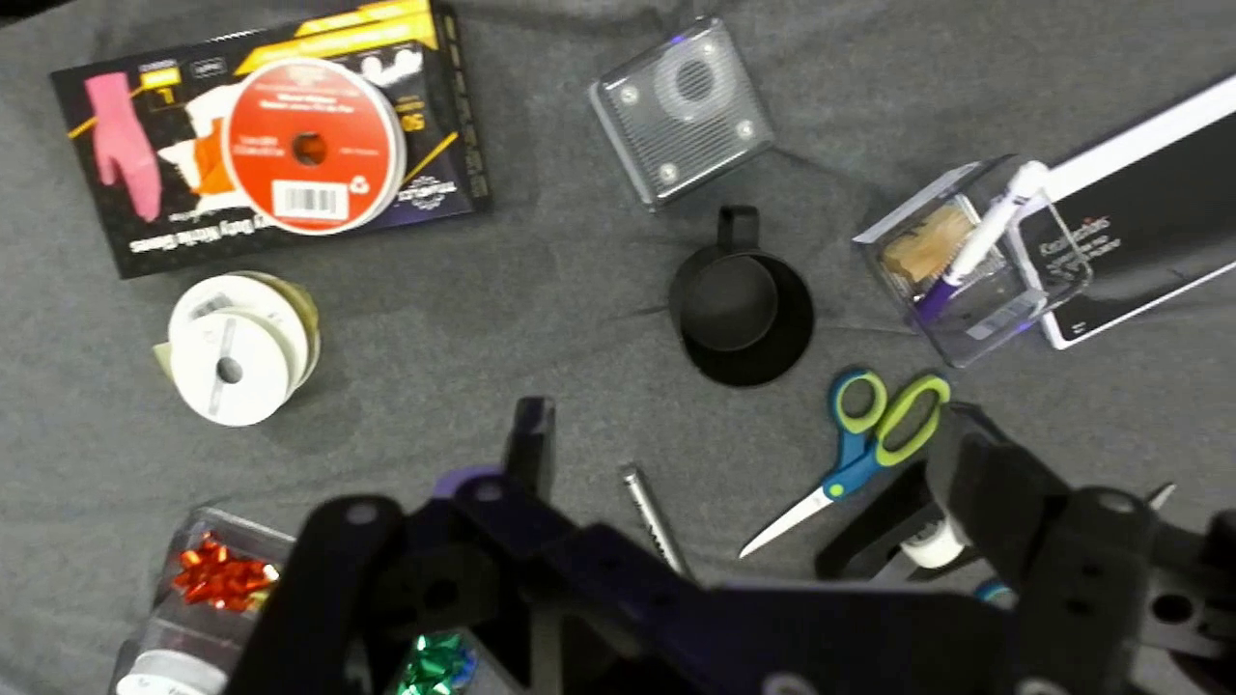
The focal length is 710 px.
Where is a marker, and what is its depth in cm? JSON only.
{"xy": [1027, 181], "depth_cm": 41.6}
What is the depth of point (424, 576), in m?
0.111
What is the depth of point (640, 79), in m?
0.421
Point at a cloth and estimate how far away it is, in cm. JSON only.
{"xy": [495, 307], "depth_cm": 53.7}
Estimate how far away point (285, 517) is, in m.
0.585
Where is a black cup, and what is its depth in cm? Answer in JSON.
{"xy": [740, 295], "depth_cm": 50.3}
